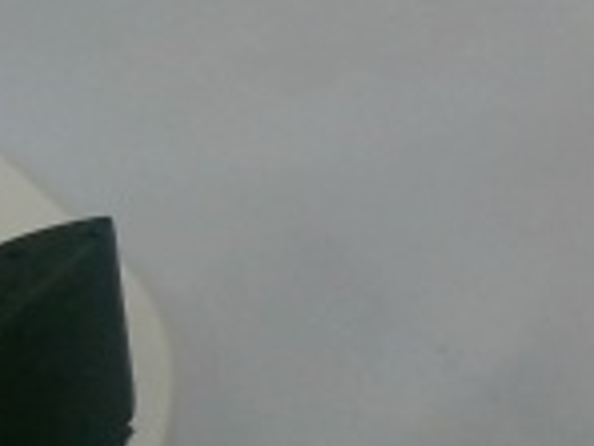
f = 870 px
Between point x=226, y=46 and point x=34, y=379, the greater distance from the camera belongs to point x=226, y=46.
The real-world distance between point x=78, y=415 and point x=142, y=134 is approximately 19.4 centimeters.
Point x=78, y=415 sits 8.4 centimeters from the camera.
